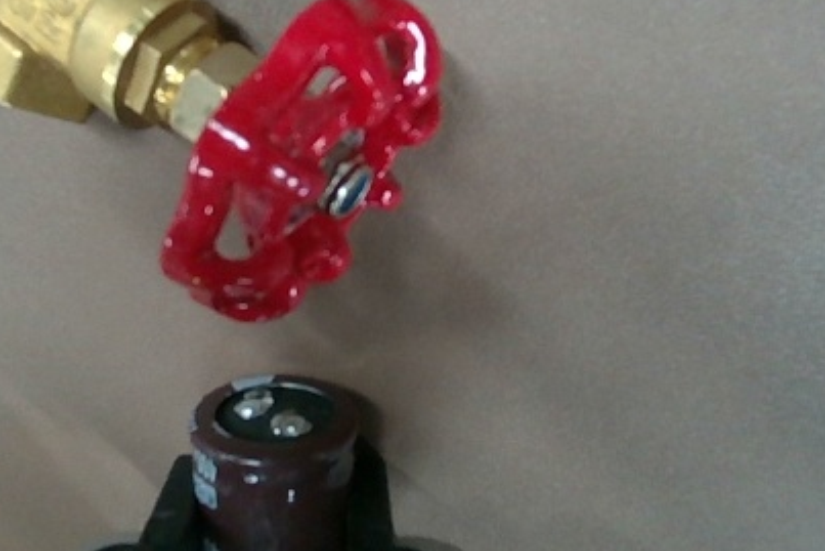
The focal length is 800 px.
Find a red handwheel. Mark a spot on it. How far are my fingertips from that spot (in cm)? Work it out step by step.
Where the fingertips would meet: pixel (278, 532), depth: about 16.4 cm
Red handwheel: pixel (295, 152), depth: about 9.4 cm
Forward = object depth - fingertip depth = 9.4 - 16.4 = -7.0 cm
Right of the fingertips: about 0.7 cm
Down from the fingertips: about -7.2 cm
Total distance = sqrt(forward^2 + right^2 + down^2) = sqrt((-7.0)^2 + 0.7^2 + (-7.2)^2) = 10.1 cm
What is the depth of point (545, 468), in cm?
15.0
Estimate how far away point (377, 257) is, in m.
0.144
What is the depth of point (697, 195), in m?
0.130
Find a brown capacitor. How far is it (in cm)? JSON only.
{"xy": [273, 437], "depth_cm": 13.5}
